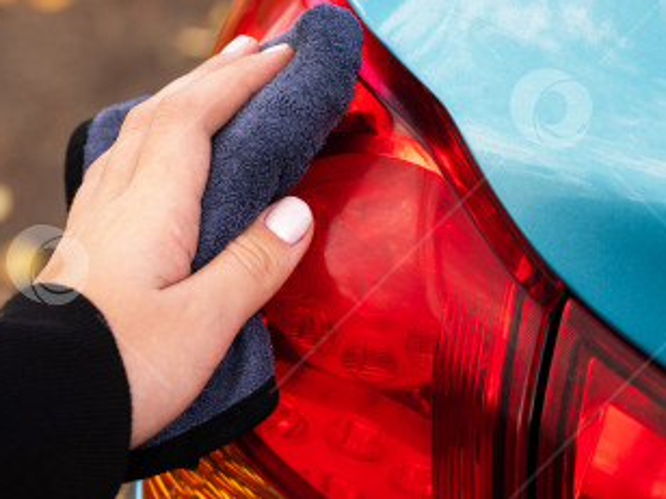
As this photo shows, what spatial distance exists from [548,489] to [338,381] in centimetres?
19

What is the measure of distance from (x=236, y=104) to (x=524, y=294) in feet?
1.10

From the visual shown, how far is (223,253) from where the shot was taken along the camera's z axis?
1168 mm

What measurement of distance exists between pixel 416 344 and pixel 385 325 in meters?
0.03

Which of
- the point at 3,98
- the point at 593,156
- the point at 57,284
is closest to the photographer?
the point at 593,156

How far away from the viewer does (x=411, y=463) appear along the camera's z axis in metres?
1.13

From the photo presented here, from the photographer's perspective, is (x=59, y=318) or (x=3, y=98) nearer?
(x=59, y=318)

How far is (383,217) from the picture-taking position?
1.14 m

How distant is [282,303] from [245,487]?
6.5 inches

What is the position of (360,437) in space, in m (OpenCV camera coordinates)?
(0.02, 0.15, 1.15)

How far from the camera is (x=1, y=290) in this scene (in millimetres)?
3103

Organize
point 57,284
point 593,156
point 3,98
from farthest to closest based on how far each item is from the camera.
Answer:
point 3,98 > point 57,284 > point 593,156

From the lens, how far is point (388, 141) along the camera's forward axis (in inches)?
45.4

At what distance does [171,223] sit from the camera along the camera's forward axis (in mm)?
1180

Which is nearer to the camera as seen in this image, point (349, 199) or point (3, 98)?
point (349, 199)

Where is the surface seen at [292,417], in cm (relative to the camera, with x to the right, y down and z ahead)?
(-3, 14, 118)

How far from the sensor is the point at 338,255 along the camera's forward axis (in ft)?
3.82

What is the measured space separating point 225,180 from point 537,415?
33 centimetres

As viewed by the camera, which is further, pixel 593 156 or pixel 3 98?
pixel 3 98

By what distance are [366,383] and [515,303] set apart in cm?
15

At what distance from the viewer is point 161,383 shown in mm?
1148

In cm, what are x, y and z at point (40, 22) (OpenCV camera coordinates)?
(-76, -59, 353)

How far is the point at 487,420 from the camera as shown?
107cm
